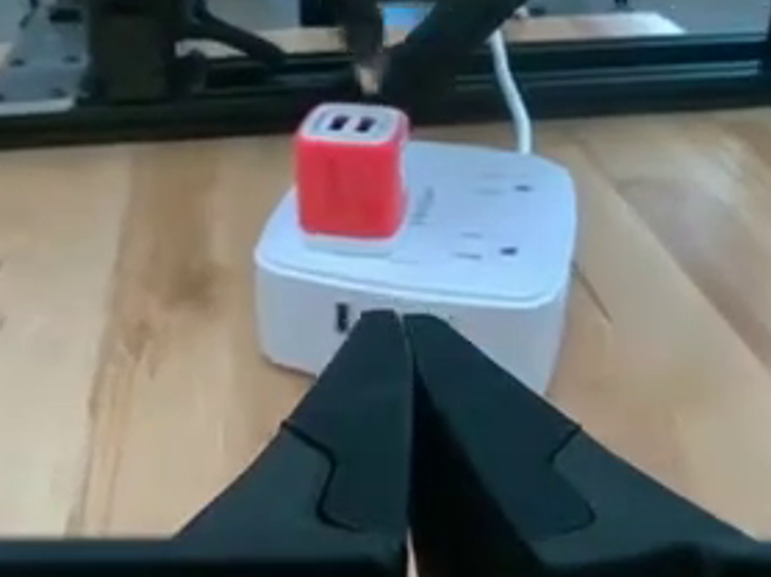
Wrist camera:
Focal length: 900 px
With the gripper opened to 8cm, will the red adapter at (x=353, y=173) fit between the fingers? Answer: Yep.
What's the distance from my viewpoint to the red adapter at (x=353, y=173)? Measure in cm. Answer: Around 27.3cm.
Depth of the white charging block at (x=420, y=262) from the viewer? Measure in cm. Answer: Around 27.4cm.
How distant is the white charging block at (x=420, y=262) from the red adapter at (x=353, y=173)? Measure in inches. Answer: Around 1.3in.
